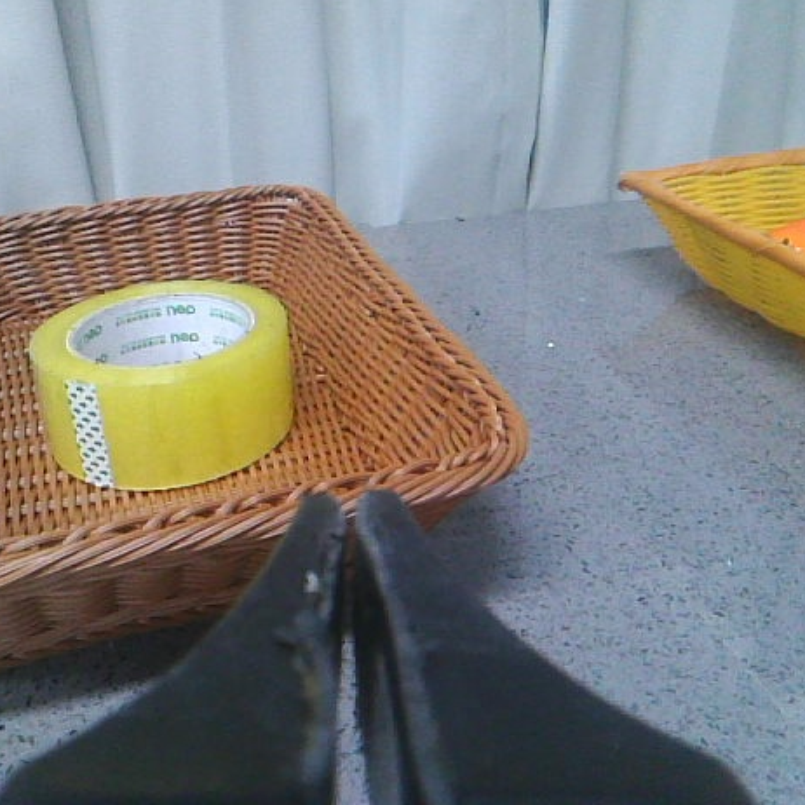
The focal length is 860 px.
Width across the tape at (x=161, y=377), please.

103 millimeters

